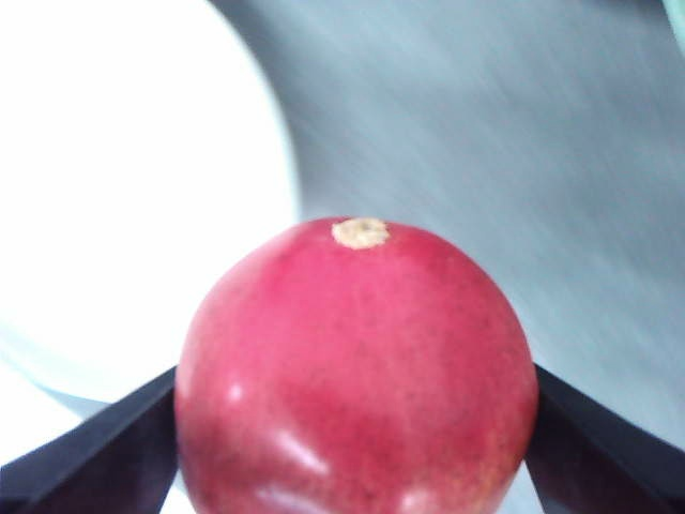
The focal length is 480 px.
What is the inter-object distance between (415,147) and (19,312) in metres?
0.214

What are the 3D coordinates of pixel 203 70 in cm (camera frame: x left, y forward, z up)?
(6.3, 20.7, 7.9)

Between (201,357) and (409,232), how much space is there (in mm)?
47

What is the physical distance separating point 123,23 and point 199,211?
0.283 ft

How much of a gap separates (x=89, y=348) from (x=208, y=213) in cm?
9.5

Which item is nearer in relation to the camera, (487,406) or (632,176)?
(487,406)

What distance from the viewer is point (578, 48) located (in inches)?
7.18

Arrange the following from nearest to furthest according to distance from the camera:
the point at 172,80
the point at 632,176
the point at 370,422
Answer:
the point at 370,422, the point at 632,176, the point at 172,80

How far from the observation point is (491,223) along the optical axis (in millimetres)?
202

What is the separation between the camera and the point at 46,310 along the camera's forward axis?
24.8cm

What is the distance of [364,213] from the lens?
0.702 feet

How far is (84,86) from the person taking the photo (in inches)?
8.92

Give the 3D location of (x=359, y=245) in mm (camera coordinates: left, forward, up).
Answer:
(-1, 91, 2)

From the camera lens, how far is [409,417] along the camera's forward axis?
0.251ft

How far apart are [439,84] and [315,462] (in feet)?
0.537

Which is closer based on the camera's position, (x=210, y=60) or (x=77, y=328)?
(x=210, y=60)

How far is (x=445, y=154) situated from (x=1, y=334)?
23.4cm

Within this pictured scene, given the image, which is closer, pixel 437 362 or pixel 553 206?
pixel 437 362

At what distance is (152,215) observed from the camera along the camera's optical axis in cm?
23.2

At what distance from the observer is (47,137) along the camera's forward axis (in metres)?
0.236

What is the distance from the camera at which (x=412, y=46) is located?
0.196 metres

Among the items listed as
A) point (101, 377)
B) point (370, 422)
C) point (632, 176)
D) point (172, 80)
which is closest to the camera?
point (370, 422)

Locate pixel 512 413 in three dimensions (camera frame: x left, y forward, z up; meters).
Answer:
(-0.028, 0.086, -0.028)
